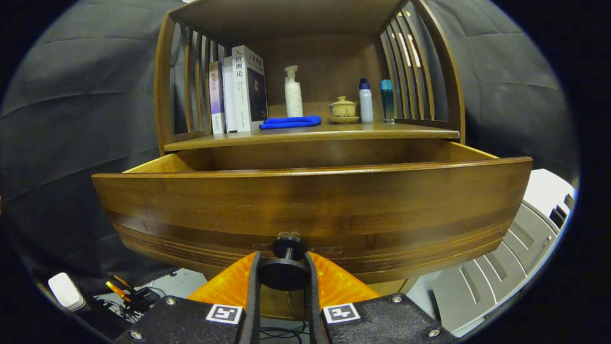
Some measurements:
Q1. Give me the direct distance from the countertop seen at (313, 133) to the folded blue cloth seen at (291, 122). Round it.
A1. roughly 20 centimeters

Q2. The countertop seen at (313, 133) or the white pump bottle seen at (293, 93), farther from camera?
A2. the white pump bottle

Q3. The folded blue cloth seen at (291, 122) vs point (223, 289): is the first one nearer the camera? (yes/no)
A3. no

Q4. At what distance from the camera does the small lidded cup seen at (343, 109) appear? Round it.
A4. roughly 47 centimeters

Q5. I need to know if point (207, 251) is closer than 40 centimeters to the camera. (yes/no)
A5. yes

